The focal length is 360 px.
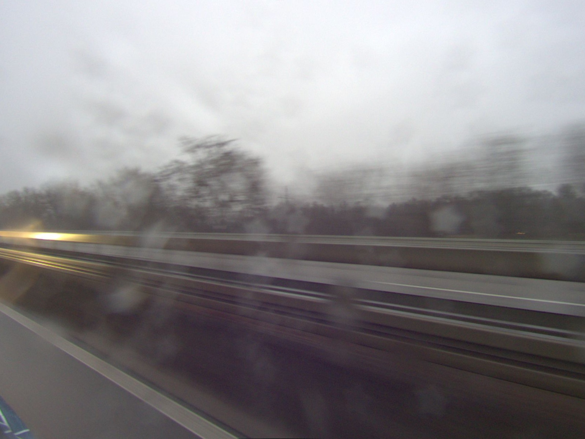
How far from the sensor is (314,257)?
3581 mm

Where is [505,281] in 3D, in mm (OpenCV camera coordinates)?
(1448, 411, 2533)

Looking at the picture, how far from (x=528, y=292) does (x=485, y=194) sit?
1794cm

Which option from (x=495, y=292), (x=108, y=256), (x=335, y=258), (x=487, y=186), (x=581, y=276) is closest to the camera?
(x=581, y=276)

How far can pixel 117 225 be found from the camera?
140 ft

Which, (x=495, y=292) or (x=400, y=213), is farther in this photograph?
(x=400, y=213)

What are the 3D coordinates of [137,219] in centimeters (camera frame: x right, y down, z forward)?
(-1868, 0, 4341)

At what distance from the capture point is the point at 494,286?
270 cm

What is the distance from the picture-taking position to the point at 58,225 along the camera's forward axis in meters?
57.6

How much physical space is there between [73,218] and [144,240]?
62.7 ft

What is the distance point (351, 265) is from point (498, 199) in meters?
19.0

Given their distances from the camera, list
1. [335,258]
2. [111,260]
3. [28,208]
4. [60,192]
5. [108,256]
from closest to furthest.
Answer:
[335,258] < [108,256] < [111,260] < [60,192] < [28,208]

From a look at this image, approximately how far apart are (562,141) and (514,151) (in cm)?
196

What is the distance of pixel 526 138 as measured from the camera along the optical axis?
17.6 metres

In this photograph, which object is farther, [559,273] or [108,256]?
[108,256]

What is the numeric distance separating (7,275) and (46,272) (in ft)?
3.97

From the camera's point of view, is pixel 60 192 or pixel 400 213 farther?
pixel 60 192

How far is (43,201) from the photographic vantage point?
55760 millimetres

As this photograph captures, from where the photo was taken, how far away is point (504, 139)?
18.2 metres

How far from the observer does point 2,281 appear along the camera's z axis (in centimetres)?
901

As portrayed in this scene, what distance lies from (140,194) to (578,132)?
37730mm

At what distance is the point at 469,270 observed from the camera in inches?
106

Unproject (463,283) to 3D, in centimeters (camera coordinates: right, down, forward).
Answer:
(126, 46, 273)
